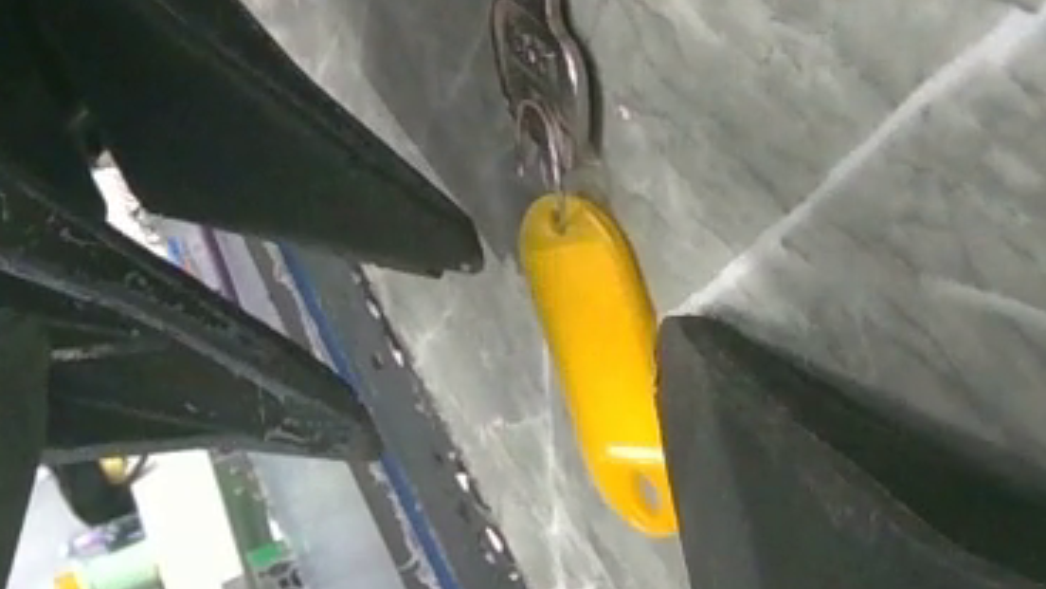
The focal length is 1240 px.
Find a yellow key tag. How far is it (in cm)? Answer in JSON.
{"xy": [578, 248], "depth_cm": 16.6}
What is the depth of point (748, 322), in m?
0.137
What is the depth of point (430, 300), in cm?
26.2
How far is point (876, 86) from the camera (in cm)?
10.3
